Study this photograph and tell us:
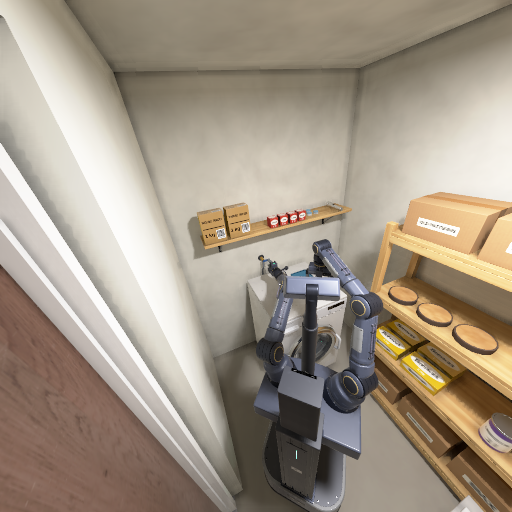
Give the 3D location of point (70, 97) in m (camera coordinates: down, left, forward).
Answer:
(-0.283, 0.331, 0.355)

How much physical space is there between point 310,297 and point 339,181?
1445mm

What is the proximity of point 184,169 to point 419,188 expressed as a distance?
143.8 centimetres

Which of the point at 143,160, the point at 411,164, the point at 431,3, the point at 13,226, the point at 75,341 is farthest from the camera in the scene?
the point at 411,164

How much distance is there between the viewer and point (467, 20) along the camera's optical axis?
84.7 cm

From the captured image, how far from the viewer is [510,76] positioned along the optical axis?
0.800 m

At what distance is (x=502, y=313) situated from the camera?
101.5 cm

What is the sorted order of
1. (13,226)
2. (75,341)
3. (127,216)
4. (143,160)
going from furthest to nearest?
1. (143,160)
2. (127,216)
3. (75,341)
4. (13,226)

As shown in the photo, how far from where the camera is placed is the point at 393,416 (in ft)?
4.702

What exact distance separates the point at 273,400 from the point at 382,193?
1494 millimetres

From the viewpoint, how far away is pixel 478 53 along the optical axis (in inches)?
33.84

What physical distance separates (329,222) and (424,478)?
6.017 ft

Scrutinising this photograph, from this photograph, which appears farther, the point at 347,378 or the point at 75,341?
the point at 347,378

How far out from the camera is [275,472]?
3.758 feet

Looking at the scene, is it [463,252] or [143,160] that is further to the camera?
[143,160]

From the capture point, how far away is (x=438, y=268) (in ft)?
4.042

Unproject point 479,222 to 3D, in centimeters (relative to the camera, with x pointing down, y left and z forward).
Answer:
(-12.8, -85.4, 76.1)

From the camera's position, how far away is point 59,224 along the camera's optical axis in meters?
0.334

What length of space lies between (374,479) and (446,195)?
1.730 metres

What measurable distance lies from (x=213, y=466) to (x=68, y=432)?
995mm

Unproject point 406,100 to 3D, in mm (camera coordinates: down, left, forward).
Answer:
(-897, -869, 1149)

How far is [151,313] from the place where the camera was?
47.2cm

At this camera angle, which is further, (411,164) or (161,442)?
(411,164)
